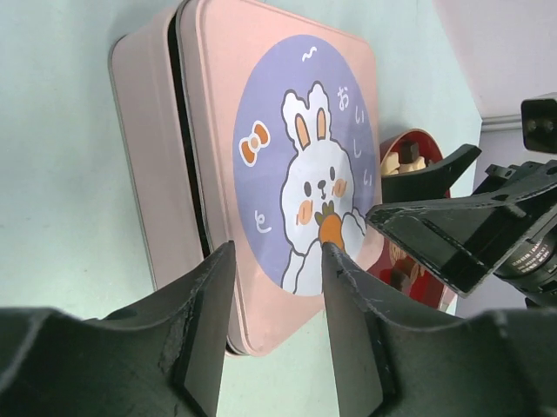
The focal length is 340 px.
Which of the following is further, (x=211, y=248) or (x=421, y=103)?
(x=421, y=103)

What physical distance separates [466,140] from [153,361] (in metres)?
0.773

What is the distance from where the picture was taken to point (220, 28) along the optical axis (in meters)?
0.151

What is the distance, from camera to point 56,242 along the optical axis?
0.164 meters

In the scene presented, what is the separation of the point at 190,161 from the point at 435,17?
54.8cm

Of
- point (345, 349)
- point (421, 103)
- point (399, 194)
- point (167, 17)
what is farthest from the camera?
point (421, 103)

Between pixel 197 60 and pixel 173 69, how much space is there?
0.012m

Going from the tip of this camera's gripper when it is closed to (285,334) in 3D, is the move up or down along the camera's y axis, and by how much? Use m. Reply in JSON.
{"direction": "down", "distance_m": 0.055}

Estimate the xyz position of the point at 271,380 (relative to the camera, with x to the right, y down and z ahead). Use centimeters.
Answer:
(-0.8, 14.5, 28.9)

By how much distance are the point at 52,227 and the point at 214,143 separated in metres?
0.090

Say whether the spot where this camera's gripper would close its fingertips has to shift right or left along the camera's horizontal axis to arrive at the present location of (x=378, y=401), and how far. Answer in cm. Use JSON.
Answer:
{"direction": "right", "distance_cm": 2.2}

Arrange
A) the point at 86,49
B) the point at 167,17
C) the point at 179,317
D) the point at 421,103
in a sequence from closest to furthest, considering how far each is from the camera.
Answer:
1. the point at 179,317
2. the point at 167,17
3. the point at 86,49
4. the point at 421,103

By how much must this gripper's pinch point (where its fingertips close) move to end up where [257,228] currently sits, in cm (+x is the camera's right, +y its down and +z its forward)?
(-1.1, -0.9, 2.7)

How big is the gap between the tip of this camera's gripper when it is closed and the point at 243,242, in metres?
0.027

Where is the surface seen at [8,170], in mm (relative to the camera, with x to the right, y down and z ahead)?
(-121, -18, 149)

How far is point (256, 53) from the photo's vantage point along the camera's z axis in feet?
0.553

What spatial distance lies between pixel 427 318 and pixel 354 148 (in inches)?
7.75

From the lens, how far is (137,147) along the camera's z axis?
0.183 metres

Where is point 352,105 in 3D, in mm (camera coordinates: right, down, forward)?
(51, -76, 245)

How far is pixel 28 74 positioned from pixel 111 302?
0.393 feet

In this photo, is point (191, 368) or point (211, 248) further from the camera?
point (211, 248)

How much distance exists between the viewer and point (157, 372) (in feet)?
0.197

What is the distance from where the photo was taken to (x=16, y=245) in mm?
152

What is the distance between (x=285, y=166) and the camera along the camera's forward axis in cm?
19.1

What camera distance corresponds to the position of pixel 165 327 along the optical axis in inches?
2.53

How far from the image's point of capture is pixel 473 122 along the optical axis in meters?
0.731

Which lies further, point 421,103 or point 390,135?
point 421,103
